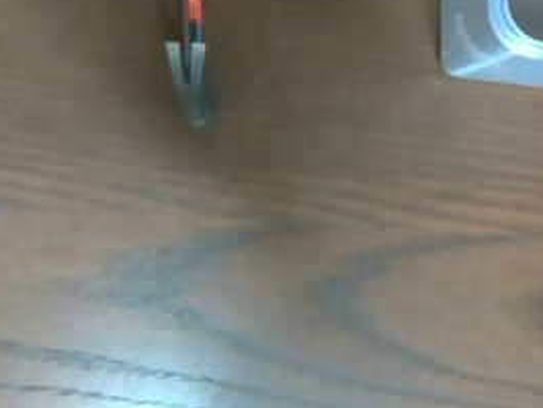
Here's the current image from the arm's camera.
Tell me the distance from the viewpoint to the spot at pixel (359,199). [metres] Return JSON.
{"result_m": 0.338}
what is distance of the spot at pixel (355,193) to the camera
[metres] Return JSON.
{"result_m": 0.338}
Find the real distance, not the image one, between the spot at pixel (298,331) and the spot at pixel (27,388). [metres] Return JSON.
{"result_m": 0.131}
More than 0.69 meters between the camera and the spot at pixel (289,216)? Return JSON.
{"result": false}
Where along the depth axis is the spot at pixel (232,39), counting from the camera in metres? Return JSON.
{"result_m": 0.334}
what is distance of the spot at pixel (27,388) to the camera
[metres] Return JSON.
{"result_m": 0.322}
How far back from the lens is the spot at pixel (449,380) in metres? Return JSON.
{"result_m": 0.339}
